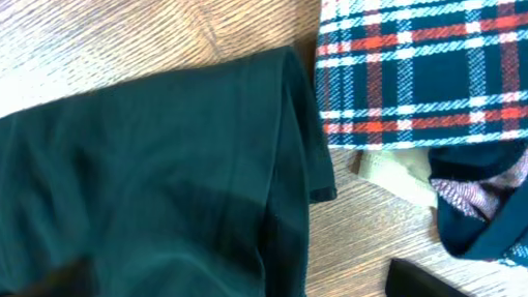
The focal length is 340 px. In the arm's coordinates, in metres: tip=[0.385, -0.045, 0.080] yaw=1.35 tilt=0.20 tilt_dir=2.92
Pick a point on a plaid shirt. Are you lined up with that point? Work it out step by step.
Plaid shirt: at (448, 52)
Going straight down, the gripper lands at: (246, 180)
Gap right in the picture ~ 0.080 m
Gap up in the picture ~ 0.063 m
Picture right, in the arm's axes = (cos(yaw), sin(yaw)) = (cos(1.35), sin(1.35)) = (0.219, 0.976)
Picture up, in the arm's axes = (-sin(yaw), cos(yaw)) = (-0.976, 0.219)
Move = gap right * picture right + gap up * picture up = 0.080 * (0.219, 0.976) + 0.063 * (-0.976, 0.219) = (-0.044, 0.092) m
Goal = tip + move = (0.385, -0.045) + (-0.044, 0.092) = (0.341, 0.047) m
Distance to move = sqrt((-0.044)**2 + 0.092**2) = 0.102 m
Lined up (within 0.02 m)? 0.102 >= 0.02, so no
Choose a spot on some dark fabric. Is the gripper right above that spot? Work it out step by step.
Dark fabric: at (156, 175)
Going straight down, the gripper lands at: (246, 180)
Gap right in the picture ~ -0.047 m
Gap up in the picture ~ 0.001 m
Picture right, in the arm's axes = (cos(yaw), sin(yaw)) = (cos(1.35), sin(1.35)) = (0.219, 0.976)
Picture up, in the arm's axes = (-sin(yaw), cos(yaw)) = (-0.976, 0.219)
Move = gap right * picture right + gap up * picture up = -0.047 * (0.219, 0.976) + 0.001 * (-0.976, 0.219) = (-0.011, -0.046) m
Goal = tip + move = (0.385, -0.045) + (-0.011, -0.046) = (0.374, -0.091) m
Distance to move = sqrt((-0.011)**2 + (-0.046)**2) = 0.047 m
Lined up (within 0.02 m)? 0.047 >= 0.02, so no
